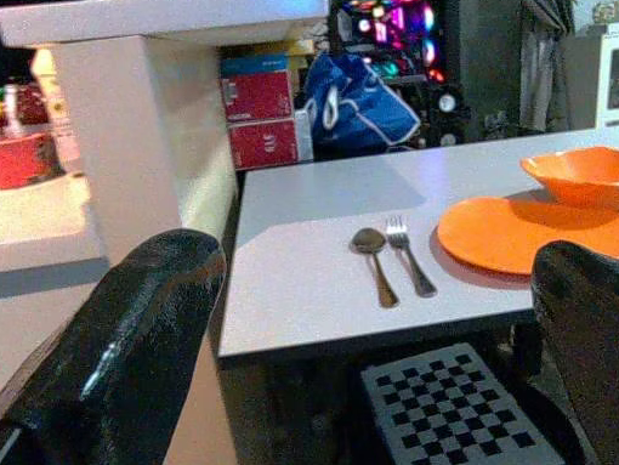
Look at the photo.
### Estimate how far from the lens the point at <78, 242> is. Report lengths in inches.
22.0 inches

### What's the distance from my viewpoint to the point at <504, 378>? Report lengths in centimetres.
102.7 centimetres

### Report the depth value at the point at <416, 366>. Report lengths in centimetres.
111.7 centimetres

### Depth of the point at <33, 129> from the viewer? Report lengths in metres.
0.926 metres

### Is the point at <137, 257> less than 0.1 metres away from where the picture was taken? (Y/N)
Y

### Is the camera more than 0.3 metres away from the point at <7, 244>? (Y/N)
Y

